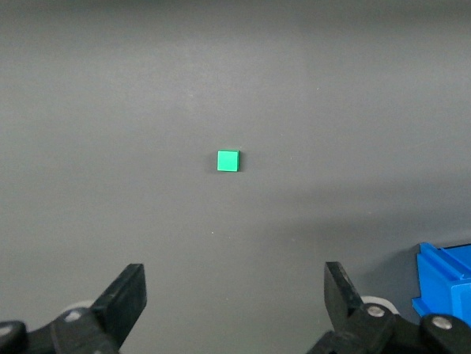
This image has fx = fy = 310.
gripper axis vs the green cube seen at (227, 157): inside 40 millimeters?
no
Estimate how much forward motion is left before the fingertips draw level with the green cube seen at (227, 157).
roughly 0.409 meters
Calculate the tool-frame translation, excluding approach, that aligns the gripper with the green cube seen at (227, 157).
0.042 meters to the left, 0.044 meters up
